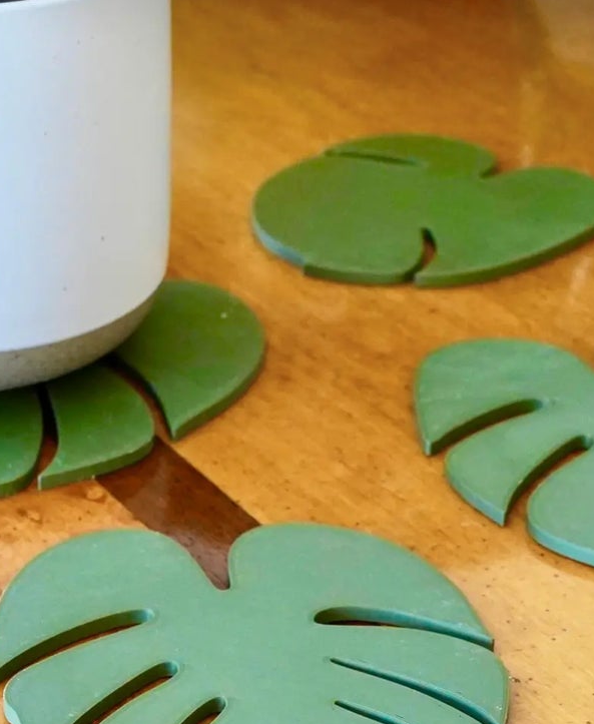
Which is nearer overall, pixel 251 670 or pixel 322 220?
pixel 251 670

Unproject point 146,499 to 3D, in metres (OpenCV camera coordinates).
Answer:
(-0.04, 0.03, 0.41)

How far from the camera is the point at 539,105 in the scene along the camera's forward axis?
606mm

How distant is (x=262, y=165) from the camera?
559 mm

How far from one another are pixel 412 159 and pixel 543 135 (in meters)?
0.06

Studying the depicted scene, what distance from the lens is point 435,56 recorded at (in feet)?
2.09

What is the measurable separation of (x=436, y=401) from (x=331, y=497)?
44 millimetres

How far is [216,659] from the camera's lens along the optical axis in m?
0.35

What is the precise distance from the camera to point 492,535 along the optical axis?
1.32 ft

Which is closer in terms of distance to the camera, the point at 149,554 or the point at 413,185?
the point at 149,554

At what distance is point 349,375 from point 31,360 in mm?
91

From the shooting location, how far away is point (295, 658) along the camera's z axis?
35 cm

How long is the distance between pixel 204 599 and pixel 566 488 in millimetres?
95

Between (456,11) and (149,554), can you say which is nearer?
(149,554)

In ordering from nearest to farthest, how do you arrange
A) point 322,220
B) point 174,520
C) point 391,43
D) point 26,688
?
1. point 26,688
2. point 174,520
3. point 322,220
4. point 391,43

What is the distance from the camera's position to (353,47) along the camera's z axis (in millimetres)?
641

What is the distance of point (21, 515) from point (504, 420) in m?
0.13

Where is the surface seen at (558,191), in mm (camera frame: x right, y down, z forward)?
(81, -53, 541)

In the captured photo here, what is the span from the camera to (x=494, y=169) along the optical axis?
1.84ft

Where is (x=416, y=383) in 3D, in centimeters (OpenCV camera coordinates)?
(3, 1, 45)

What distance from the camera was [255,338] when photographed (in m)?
0.47

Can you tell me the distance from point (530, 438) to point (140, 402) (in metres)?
0.10

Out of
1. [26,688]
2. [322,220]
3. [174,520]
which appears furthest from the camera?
[322,220]
